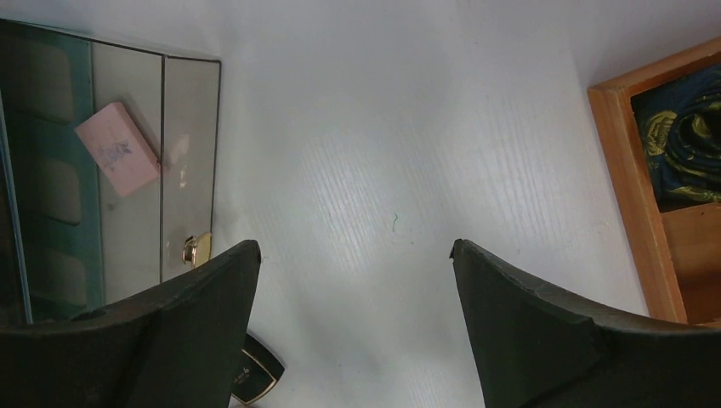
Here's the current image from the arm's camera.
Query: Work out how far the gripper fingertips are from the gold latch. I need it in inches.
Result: 8.6
